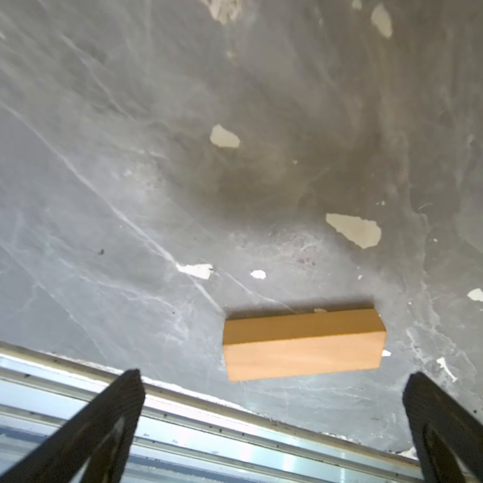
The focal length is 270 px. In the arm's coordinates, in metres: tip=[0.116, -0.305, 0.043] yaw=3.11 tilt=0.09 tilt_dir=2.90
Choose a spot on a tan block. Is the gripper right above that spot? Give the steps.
Tan block: pixel (302, 344)
Going straight down, the gripper lands at: (261, 304)
Gap right in the picture ~ 0.017 m
Gap up in the picture ~ -0.009 m
Picture right, in the arm's axes = (cos(yaw), sin(yaw)) = (cos(3.11), sin(3.11)) = (-1.000, 0.032)
Picture up, in the arm's axes = (-sin(yaw), cos(yaw)) = (-0.032, -1.000)
Move = gap right * picture right + gap up * picture up = 0.017 * (-1.000, 0.032) + (-0.009) * (-0.032, -1.000) = (-0.017, 0.010) m
Goal = tip + move = (0.116, -0.305) + (-0.017, 0.010) = (0.099, -0.295) m
Length of the move = sqrt((-0.017)**2 + 0.010**2) = 0.01972 m
Lined up (within 0.02 m)? 0.01972 < 0.02, so yes
